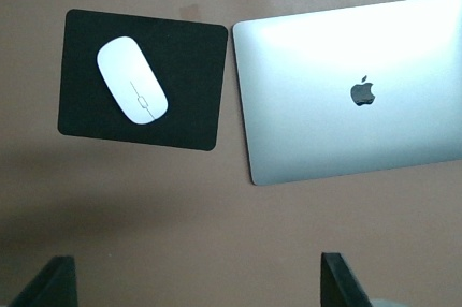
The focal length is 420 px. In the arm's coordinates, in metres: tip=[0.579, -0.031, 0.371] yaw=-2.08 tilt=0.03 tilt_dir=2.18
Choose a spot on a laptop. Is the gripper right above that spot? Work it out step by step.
Laptop: at (367, 88)
Where the gripper would land: (222, 122)
Error right in the picture ≈ 0.184 m
Error up in the picture ≈ 0.040 m
Picture right, in the arm's axes = (cos(yaw), sin(yaw)) = (cos(-2.08), sin(-2.08)) = (-0.487, -0.873)
Picture up, in the arm's axes = (-sin(yaw), cos(yaw)) = (0.873, -0.487)
Move = error right * picture right + error up * picture up = 0.184 * (-0.487, -0.873) + 0.040 * (0.873, -0.487) = (-0.055, -0.180) m
Goal = tip + move = (0.579, -0.031) + (-0.055, -0.180) = (0.524, -0.211) m
Length of the move = sqrt((-0.055)^2 + (-0.180)^2) = 0.188 m
Lined up (within 0.02 m)? 0.188 >= 0.02, so no
